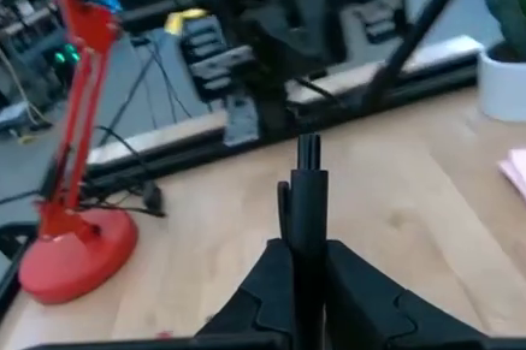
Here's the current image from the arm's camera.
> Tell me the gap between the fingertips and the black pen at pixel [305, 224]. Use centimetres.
1.4 centimetres
